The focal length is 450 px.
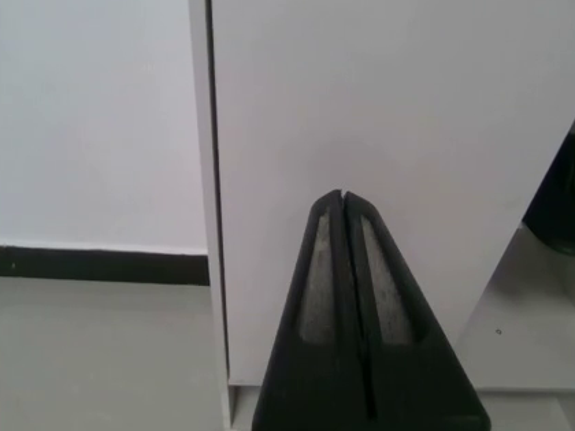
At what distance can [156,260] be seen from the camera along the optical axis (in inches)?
28.33

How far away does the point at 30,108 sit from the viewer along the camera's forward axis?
570mm

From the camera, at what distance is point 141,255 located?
2.344 ft

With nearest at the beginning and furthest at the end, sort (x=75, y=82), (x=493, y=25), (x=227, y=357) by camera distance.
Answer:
(x=493, y=25) < (x=227, y=357) < (x=75, y=82)

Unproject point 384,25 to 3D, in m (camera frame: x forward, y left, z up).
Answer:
(0.239, -0.052, 0.102)

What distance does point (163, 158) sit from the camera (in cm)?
61.0

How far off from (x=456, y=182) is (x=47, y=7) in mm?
466

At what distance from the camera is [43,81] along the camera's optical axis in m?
0.547

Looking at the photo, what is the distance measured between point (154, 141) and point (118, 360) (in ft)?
1.048

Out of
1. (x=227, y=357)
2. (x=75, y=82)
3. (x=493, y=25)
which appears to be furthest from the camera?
(x=75, y=82)

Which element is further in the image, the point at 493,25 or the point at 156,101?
the point at 156,101

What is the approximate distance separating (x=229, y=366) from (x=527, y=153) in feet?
1.092

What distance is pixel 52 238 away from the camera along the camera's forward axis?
27.72 inches

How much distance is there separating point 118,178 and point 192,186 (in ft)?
0.334

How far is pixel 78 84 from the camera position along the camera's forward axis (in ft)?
1.796

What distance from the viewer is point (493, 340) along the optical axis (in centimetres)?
56.2

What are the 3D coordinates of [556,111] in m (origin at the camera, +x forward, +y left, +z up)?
(0.275, -0.169, 0.066)

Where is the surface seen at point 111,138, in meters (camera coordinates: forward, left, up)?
(0.593, 0.229, 0.100)

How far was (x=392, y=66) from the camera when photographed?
0.254 meters

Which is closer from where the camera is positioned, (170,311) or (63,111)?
(63,111)

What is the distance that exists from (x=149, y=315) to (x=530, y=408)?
23.02 inches

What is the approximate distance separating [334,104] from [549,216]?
27.3 cm

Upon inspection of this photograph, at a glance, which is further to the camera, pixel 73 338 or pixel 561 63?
pixel 73 338
